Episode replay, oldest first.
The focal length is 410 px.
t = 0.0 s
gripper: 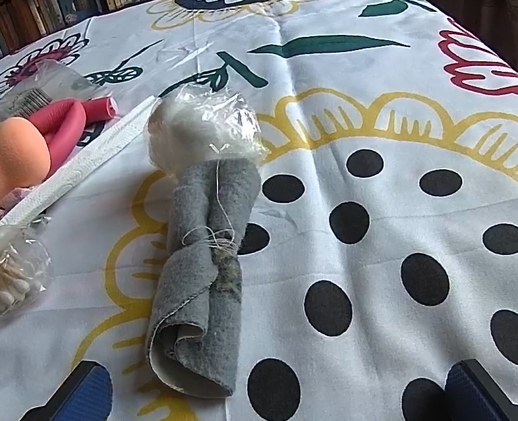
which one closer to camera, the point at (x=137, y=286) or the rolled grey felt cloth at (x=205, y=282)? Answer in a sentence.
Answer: The nearer one is the rolled grey felt cloth at (x=205, y=282).
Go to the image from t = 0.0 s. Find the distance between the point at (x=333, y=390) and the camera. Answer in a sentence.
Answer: Its depth is about 4.3 inches.
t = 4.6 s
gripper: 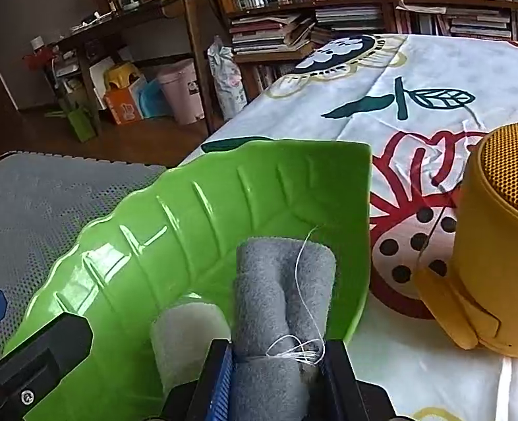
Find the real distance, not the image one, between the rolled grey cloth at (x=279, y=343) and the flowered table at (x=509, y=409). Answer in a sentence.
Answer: My estimate is 4.3 inches.
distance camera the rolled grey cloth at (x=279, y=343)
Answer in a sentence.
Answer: It's 4.2 inches away.
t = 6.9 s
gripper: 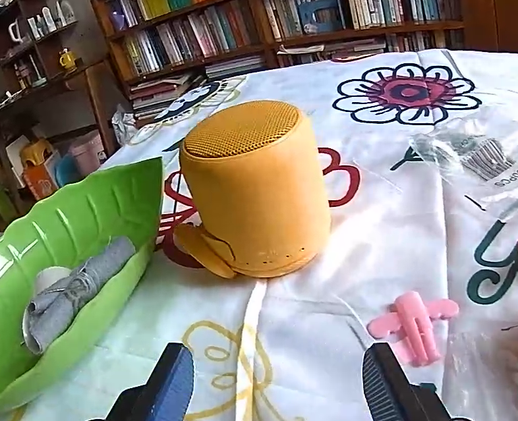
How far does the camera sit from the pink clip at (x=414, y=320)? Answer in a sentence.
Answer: I'd estimate 6.8 inches.
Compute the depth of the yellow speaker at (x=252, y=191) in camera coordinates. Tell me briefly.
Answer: 7.4 inches, roughly.
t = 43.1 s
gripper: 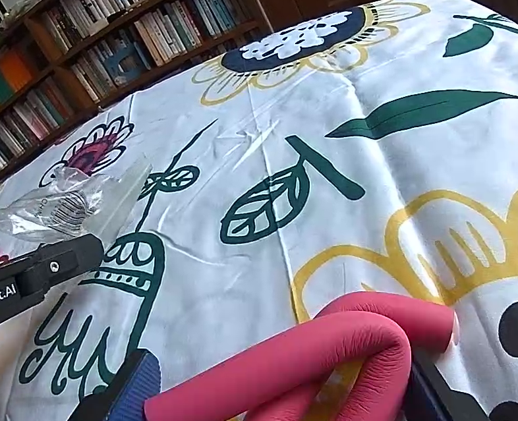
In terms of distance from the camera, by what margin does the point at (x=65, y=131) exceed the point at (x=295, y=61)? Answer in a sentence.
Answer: The point at (x=65, y=131) sits 51.9 inches further back.
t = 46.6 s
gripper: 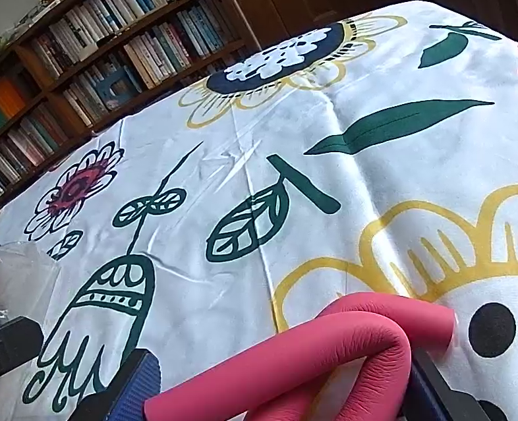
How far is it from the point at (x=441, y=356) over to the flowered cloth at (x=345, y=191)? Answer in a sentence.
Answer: I get 4.0 inches.
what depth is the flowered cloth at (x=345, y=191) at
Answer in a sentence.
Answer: The depth is 7.8 inches.
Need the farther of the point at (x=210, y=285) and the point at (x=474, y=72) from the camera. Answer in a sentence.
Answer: I'd go with the point at (x=474, y=72).
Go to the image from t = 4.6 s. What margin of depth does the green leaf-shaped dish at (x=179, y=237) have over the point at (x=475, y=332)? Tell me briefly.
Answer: 4.4 inches, approximately.
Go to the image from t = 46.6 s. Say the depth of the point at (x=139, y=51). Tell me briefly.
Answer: 57.7 inches from the camera.
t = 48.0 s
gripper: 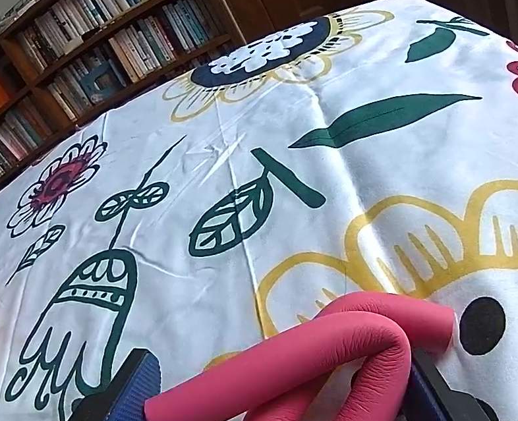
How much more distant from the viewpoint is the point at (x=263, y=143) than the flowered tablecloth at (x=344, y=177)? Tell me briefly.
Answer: Just about 2.4 inches.
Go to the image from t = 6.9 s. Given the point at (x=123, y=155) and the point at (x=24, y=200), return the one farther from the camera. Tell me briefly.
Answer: The point at (x=24, y=200), I'd say.
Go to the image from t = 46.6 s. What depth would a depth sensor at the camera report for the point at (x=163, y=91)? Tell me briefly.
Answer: 61.4 inches.
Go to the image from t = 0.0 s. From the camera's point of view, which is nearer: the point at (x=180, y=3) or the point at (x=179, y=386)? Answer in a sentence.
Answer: It looks like the point at (x=179, y=386) is nearer.
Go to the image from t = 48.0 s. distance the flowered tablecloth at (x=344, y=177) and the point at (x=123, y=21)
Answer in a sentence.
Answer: That's roughly 57.9 inches.
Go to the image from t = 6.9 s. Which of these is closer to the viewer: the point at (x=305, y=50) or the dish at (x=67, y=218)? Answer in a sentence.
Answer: The dish at (x=67, y=218) is closer to the camera.
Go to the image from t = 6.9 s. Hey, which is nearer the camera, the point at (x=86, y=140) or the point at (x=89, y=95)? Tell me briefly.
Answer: Should be the point at (x=89, y=95).
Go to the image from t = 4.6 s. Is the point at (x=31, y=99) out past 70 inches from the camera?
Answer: Yes
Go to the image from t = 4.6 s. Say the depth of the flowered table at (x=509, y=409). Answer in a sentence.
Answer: It's about 5.0 inches away.
